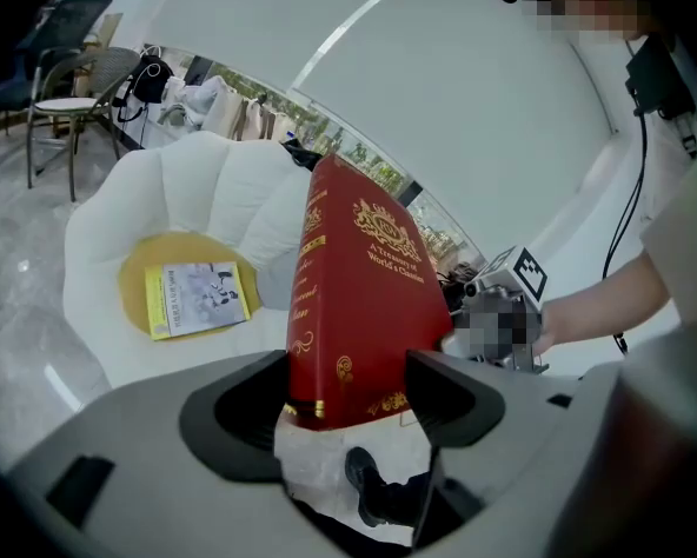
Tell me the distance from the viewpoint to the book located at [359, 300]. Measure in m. About 0.108 metres
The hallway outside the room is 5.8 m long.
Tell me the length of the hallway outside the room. 5.8 m
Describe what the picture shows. A gripper holds a thick red book with gold decoration in front of a white padded seat, where a thinner book lies on a yellow cushion, while a person's arm reaches in from the right.
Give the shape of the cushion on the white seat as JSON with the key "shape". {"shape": "round"}
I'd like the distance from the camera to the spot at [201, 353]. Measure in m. About 0.340 metres
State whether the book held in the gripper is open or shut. Shut
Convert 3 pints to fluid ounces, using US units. 3 US pints equal 48 US fluid ounces.
